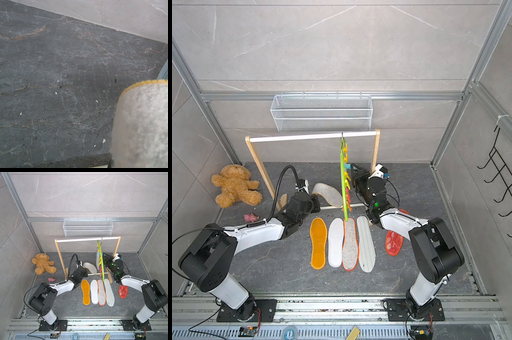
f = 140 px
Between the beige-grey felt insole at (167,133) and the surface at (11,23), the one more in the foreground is the beige-grey felt insole at (167,133).
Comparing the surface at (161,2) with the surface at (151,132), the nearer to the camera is the surface at (151,132).
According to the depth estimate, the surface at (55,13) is 38.7 centimeters from the camera.
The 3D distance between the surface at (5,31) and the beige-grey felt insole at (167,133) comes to 35.5 centimeters.
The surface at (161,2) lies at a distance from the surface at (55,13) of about 28.5 centimeters.
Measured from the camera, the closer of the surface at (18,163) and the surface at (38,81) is the surface at (18,163).
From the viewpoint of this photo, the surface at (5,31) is 33.0 centimeters away.
